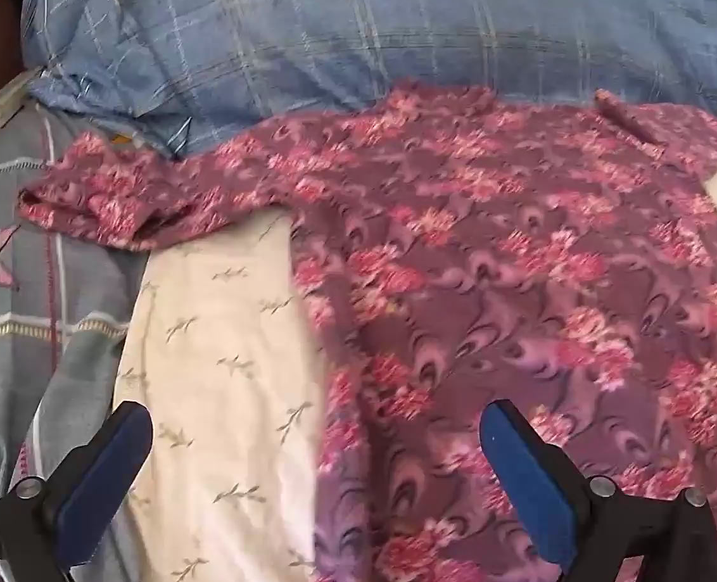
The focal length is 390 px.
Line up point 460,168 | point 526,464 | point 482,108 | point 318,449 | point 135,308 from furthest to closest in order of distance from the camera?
1. point 482,108
2. point 460,168
3. point 135,308
4. point 318,449
5. point 526,464

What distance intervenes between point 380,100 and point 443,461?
40.0cm

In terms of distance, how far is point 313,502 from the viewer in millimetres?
159

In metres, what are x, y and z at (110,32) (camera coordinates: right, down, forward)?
(-0.324, -0.353, 0.358)

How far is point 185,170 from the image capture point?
1.176 feet

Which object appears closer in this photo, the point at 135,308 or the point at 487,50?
the point at 135,308

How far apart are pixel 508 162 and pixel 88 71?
1.754 feet

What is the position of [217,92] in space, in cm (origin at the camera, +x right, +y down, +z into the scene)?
(-16.9, -24.6, 41.3)

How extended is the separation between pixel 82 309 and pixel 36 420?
101 millimetres

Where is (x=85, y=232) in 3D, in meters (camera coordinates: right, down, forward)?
(-0.251, -0.055, 0.294)

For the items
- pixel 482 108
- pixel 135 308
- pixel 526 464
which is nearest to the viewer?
pixel 526 464

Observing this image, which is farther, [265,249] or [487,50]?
[487,50]

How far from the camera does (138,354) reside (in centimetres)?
22.4

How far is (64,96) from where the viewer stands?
378 millimetres

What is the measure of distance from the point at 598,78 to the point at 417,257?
424mm

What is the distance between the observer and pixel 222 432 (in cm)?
18.9

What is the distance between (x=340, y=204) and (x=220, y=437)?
18.7cm

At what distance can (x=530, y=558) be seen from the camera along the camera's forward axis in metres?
0.135

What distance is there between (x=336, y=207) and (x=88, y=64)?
1.422 feet

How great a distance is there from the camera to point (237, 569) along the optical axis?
0.146 m

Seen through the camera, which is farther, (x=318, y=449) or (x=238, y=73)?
(x=238, y=73)

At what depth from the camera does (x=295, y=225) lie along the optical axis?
0.270 m

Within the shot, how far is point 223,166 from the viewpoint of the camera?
1.140ft
